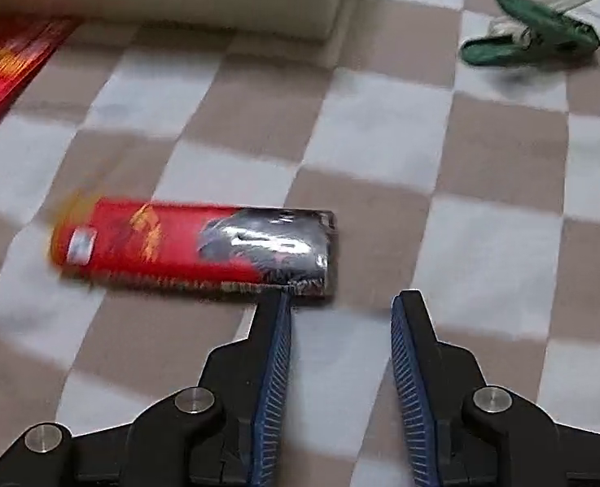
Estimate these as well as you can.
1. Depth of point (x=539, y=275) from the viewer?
Its depth is about 0.126 meters.
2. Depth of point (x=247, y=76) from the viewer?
Its depth is about 0.158 meters.
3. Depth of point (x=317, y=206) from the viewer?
Its depth is about 0.139 meters.
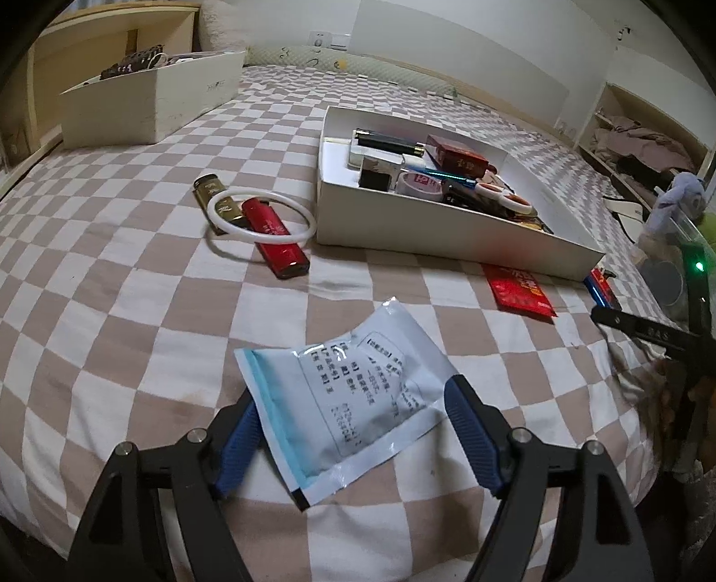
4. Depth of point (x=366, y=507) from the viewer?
Its depth is about 0.084 meters.
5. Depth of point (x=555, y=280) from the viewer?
Its depth is about 0.240 meters.
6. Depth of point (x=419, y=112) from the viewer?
Its depth is about 0.589 meters.
